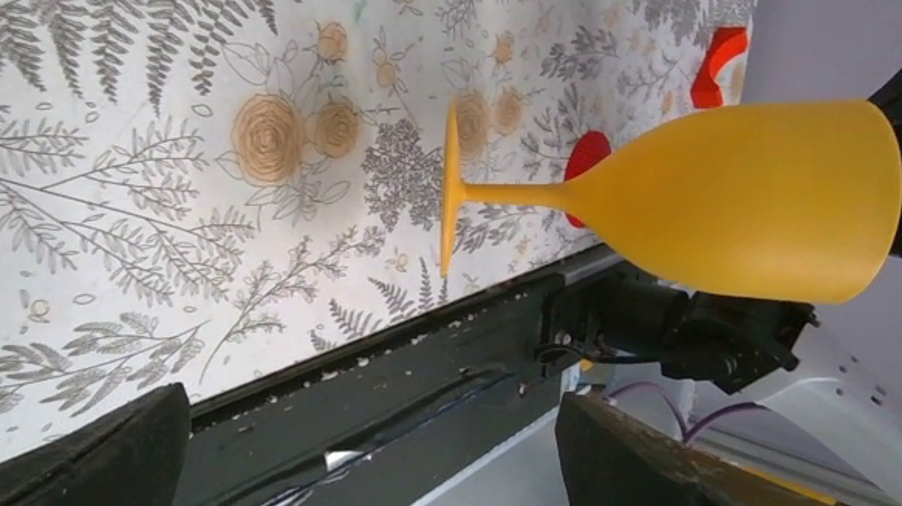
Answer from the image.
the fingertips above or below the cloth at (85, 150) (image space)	below
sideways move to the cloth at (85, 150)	10.7 centimetres to the left
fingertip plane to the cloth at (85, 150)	12.3 centimetres
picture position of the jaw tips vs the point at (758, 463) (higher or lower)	higher
